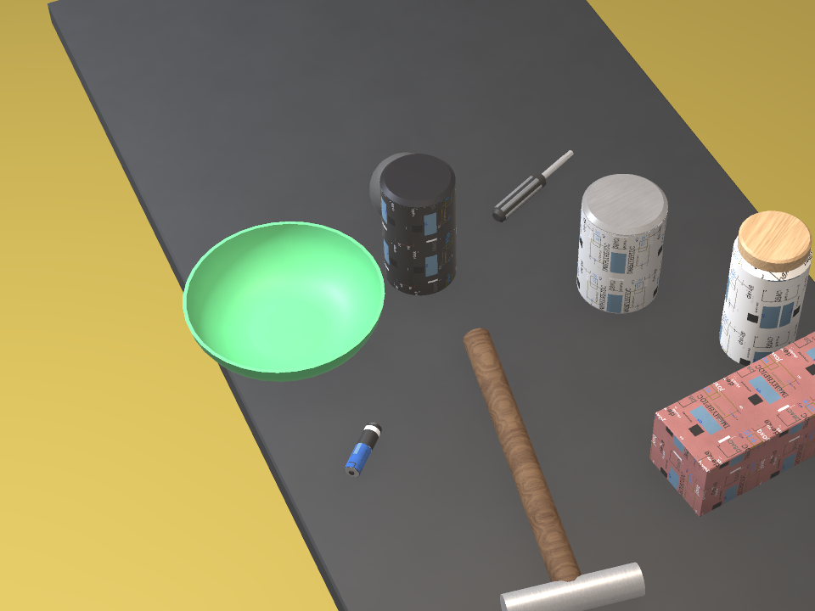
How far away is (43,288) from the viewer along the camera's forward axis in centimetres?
272.4

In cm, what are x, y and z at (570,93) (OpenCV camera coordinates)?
(16.4, -21.3, 179.6)

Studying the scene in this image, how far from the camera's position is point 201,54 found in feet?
6.074

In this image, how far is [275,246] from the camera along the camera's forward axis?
1.629 meters

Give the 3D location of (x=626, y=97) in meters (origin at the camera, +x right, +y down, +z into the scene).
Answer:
(0.220, -0.208, 1.790)

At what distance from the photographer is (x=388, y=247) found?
62.68 inches

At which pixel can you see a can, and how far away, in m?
(621, 243), 1.528 m

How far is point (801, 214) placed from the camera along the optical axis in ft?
9.129

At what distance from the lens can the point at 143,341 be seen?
8.691 feet

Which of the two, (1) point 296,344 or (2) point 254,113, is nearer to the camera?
(1) point 296,344

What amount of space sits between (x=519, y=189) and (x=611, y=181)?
0.148 m

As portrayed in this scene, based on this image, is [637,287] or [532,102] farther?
[532,102]

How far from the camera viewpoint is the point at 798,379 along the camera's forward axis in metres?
1.466

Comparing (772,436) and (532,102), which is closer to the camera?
(772,436)

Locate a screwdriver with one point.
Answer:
(525, 191)

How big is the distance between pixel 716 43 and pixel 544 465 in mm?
1713

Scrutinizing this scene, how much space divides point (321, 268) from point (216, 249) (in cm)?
9.7

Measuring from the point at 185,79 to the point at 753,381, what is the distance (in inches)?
27.16

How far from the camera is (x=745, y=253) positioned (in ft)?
4.806
